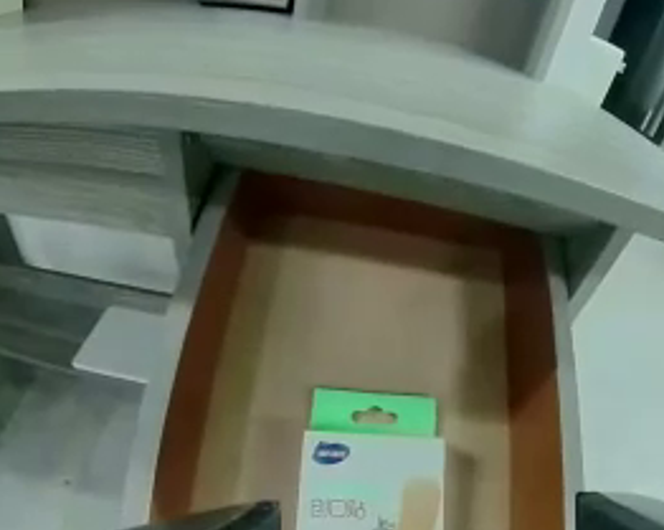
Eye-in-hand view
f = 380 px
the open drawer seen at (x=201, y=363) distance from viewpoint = 18.8 centimetres
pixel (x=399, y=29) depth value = 46.3 centimetres
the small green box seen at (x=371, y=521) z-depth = 15.0 centimetres
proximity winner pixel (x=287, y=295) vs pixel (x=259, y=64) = pixel (x=259, y=64)
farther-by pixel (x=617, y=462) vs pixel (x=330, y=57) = 51.7 centimetres
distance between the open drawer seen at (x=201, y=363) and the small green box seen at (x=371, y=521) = 11.1 centimetres
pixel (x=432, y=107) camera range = 14.4 centimetres
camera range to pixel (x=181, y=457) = 16.3 centimetres
